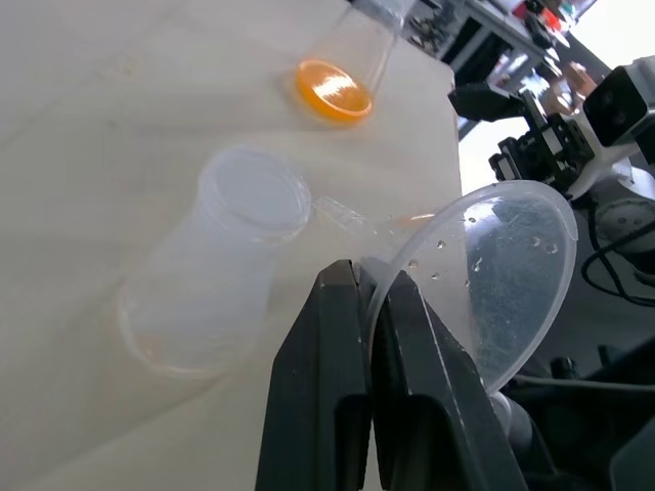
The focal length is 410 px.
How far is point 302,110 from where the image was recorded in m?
0.39

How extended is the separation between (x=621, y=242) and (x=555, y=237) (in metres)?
0.31

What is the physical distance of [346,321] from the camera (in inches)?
2.65

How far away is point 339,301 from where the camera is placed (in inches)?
2.84

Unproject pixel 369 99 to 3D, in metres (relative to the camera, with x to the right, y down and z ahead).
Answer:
(0.047, -0.165, 0.452)

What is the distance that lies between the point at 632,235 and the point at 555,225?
0.31 m

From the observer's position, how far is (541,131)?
1.001 feet

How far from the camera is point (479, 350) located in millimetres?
132

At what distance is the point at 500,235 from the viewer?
0.400 ft

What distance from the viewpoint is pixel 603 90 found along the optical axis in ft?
0.89

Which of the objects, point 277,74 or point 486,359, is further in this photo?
point 277,74

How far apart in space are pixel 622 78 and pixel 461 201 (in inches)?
9.80

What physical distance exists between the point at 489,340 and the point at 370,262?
72 mm

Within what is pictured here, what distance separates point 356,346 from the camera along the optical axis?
63 millimetres

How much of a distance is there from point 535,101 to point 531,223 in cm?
24.4

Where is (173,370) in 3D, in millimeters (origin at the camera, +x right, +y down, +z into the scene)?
(-80, 65, 208)

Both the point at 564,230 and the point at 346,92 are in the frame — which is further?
the point at 346,92

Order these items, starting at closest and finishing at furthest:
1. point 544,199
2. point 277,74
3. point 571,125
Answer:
point 544,199, point 571,125, point 277,74

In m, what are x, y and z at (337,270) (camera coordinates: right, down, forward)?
(0.002, 0.005, 0.083)

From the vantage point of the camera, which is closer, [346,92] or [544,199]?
[544,199]

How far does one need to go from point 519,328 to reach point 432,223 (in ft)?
0.21

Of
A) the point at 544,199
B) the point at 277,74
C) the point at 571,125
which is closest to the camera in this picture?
the point at 544,199

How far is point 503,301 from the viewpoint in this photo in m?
0.13
